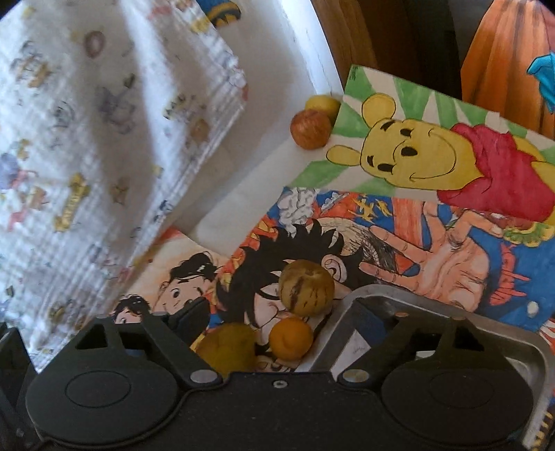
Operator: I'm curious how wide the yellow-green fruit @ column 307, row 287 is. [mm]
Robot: 46 mm
